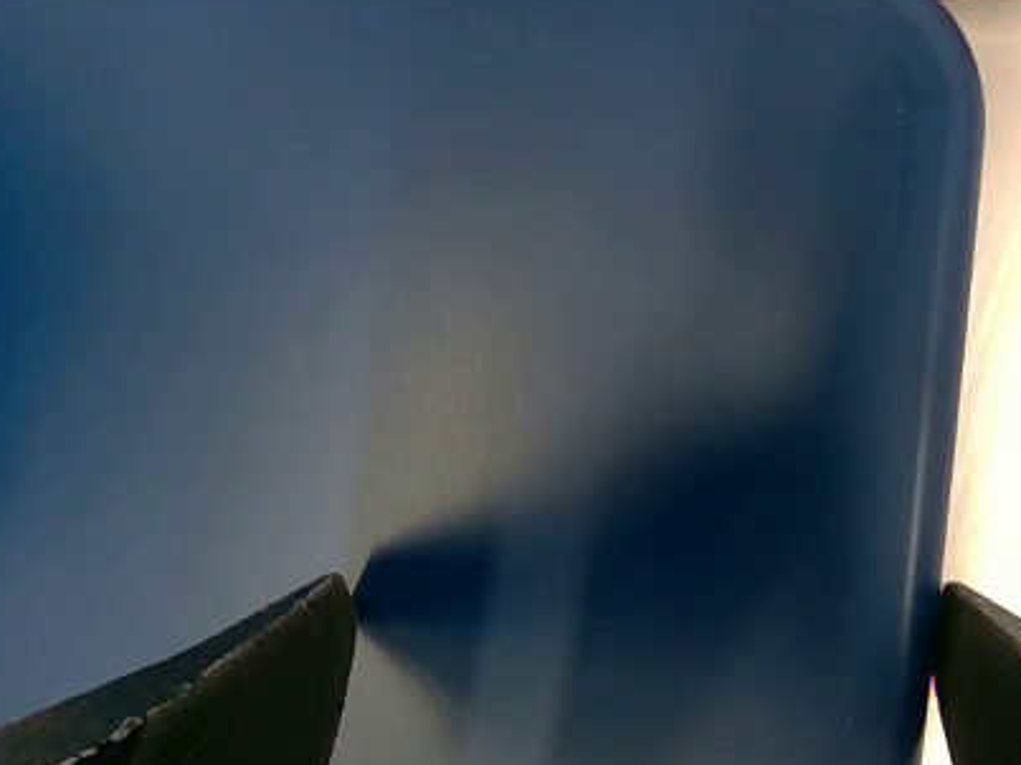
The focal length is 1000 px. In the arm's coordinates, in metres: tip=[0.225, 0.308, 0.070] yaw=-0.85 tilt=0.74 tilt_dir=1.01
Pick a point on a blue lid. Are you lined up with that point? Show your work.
Blue lid: at (510, 292)
Spot straight below the gripper: (638, 612)
Gap right in the picture ~ -0.016 m
Gap up in the picture ~ 0.047 m
Picture right, in the arm's axes = (cos(yaw), sin(yaw)) = (cos(-0.85), sin(-0.85)) = (0.660, -0.751)
Picture up, in the arm's axes = (-sin(yaw), cos(yaw)) = (0.751, 0.660)
Move = gap right * picture right + gap up * picture up = -0.016 * (0.660, -0.751) + 0.047 * (0.751, 0.660) = (0.025, 0.043) m
Goal = tip + move = (0.225, 0.308) + (0.025, 0.043) = (0.250, 0.351) m
Distance to move = sqrt(0.025**2 + 0.043**2) = 0.050 m
Lined up (within 0.02 m)? 0.050 >= 0.02, so no
